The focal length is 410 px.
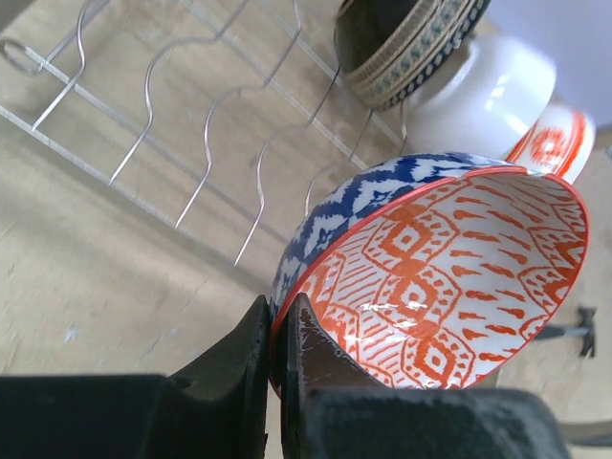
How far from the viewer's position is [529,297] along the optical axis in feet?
0.542

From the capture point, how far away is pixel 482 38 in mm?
282

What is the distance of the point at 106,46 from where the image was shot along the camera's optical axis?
24.8cm

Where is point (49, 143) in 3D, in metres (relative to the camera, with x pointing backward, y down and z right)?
(-0.225, -0.047, -0.142)

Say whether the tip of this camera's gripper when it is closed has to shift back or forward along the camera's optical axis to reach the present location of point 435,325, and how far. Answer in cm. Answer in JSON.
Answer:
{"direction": "forward", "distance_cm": 2.9}

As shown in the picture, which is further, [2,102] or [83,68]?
[83,68]

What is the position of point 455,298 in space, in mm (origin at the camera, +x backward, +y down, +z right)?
(-175, 30, 64)

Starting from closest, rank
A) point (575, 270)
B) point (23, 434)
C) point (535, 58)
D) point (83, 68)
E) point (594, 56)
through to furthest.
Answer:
point (23, 434) → point (575, 270) → point (83, 68) → point (535, 58) → point (594, 56)

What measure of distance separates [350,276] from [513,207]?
65 mm

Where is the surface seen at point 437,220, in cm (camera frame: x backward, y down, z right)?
(-15.9, -0.3, 5.1)

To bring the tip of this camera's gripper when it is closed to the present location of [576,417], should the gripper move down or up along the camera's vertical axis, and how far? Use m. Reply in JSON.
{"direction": "down", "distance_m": 0.209}

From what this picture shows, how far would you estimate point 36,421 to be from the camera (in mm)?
31

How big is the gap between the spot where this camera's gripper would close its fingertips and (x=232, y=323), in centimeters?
13.5

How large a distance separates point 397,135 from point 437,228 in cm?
24.5

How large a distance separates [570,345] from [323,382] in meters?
0.572

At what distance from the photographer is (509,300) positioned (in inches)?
6.64

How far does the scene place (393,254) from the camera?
16.7cm

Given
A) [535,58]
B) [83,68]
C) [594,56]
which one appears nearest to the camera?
[83,68]

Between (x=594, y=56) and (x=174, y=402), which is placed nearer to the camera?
(x=174, y=402)

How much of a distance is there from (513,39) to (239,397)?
30.1 cm

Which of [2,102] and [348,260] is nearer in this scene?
[348,260]

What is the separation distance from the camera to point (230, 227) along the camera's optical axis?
0.279 meters

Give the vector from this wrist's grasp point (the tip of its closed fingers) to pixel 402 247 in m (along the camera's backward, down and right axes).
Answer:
(-0.018, -0.019, 0.046)

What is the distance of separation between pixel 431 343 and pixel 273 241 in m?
0.148

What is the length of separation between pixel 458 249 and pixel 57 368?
208mm

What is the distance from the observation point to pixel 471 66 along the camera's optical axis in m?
0.267

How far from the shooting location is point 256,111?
303 millimetres
